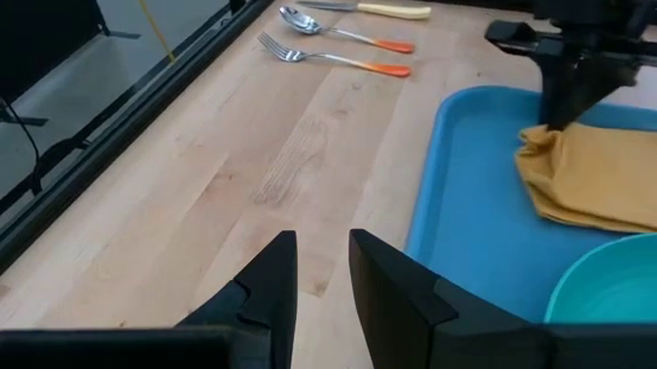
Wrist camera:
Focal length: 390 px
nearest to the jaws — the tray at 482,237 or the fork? the tray
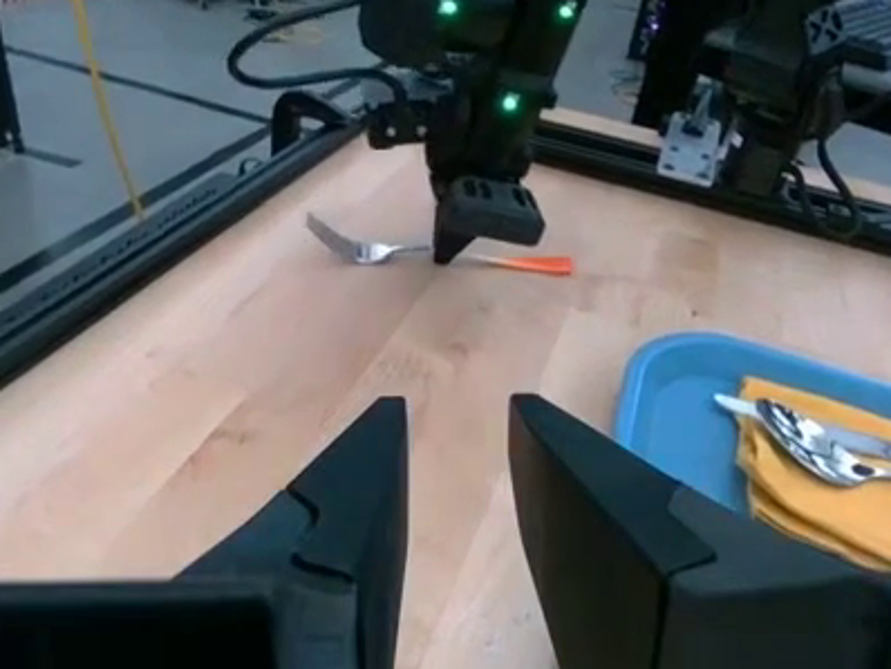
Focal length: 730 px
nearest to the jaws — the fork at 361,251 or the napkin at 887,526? the napkin
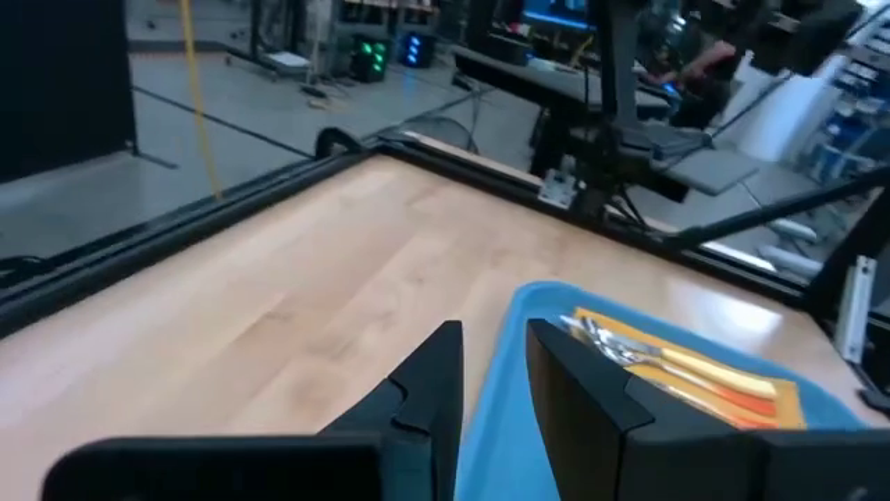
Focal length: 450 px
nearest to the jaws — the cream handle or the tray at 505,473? the tray
